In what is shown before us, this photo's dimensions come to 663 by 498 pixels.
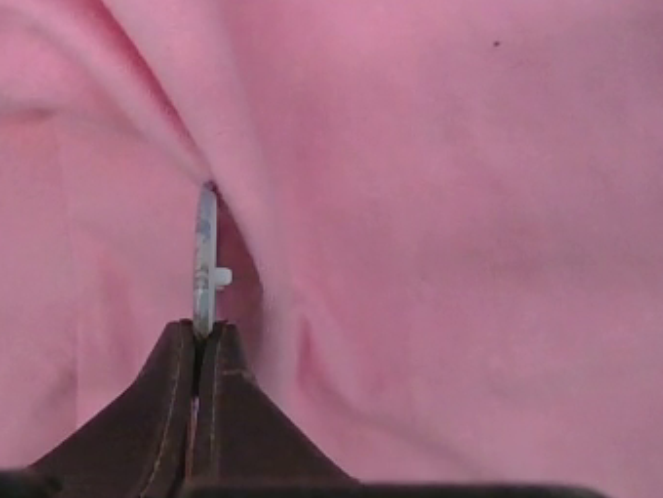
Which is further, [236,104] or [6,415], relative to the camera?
[6,415]

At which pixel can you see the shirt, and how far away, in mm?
[486,65], 194 mm

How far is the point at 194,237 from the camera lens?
0.195 meters

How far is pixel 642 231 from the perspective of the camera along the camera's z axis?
206 mm

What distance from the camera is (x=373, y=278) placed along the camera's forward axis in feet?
0.671

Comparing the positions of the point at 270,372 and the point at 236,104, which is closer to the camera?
the point at 236,104

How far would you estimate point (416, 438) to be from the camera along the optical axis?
8.49 inches

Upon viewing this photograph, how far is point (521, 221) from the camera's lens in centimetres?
20.4

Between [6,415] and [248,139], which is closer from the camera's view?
[248,139]

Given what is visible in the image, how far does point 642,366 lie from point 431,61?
3.89 inches

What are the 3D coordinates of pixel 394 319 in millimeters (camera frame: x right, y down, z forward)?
(16, 19, 208)

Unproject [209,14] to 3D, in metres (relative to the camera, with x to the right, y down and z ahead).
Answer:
(-0.025, -0.047, 0.153)

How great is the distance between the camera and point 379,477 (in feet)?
0.712

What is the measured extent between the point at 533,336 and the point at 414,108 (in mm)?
69

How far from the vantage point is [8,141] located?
0.192m

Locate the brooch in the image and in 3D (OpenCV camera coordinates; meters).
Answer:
(205, 254), at (-0.025, 0.001, 0.146)

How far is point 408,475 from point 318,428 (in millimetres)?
29

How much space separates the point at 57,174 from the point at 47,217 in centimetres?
1.2

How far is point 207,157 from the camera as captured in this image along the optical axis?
0.528 ft
